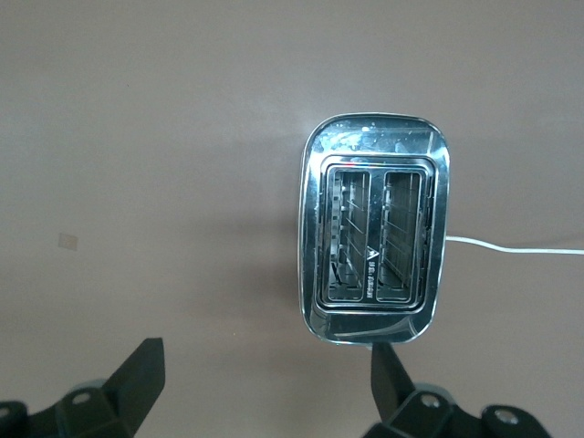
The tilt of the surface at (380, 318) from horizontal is 3°.
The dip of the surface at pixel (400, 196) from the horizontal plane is 76°.
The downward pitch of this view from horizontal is 82°.
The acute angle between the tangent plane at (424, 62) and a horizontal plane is 0°.
